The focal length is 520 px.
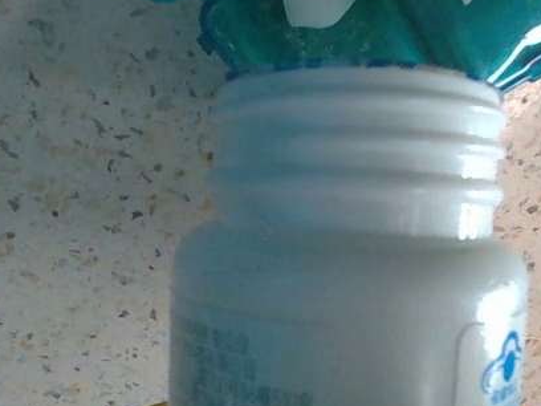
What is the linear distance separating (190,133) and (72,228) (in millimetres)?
38

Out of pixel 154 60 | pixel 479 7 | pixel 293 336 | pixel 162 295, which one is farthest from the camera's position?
pixel 162 295

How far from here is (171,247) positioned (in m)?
0.126

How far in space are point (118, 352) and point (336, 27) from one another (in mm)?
107

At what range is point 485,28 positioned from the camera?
0.076 metres

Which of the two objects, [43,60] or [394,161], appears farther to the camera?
[43,60]

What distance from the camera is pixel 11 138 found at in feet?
0.373

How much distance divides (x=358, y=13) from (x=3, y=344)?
0.126 m

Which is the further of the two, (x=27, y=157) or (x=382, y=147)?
(x=27, y=157)

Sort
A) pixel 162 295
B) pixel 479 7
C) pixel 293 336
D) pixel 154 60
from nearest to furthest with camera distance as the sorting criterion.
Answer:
1. pixel 293 336
2. pixel 479 7
3. pixel 154 60
4. pixel 162 295

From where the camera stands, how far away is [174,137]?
4.43 inches

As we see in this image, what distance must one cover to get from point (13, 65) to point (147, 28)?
28 millimetres

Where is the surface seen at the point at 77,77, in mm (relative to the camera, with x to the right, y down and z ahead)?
(-38, -24, 107)

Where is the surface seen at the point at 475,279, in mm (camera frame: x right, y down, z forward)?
(21, 8, 52)

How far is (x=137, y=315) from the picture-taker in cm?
13.7

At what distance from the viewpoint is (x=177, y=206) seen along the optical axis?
0.121 meters

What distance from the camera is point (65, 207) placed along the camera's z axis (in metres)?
0.122

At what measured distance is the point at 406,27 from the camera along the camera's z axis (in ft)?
0.256

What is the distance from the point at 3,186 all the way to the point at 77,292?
3.2 cm

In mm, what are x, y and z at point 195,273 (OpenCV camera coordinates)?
(-8, 8, 58)

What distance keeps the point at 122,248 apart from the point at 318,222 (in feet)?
0.278

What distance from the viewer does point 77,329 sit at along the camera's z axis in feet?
0.460

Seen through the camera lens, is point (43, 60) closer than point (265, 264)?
No
